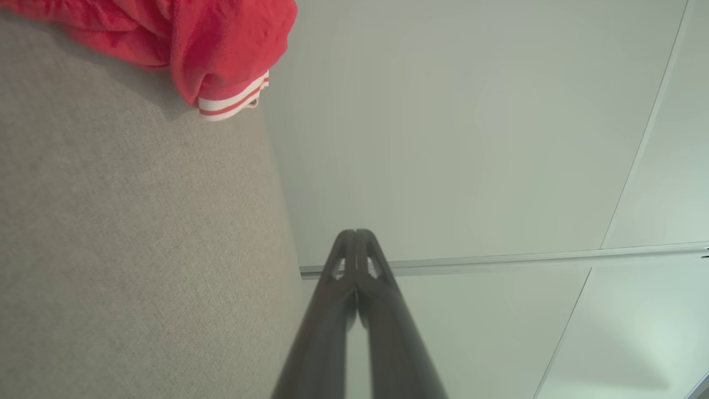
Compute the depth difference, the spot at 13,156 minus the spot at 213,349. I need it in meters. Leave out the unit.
-0.134
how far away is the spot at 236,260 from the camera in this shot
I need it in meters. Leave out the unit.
0.293
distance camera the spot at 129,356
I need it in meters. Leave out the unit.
0.171
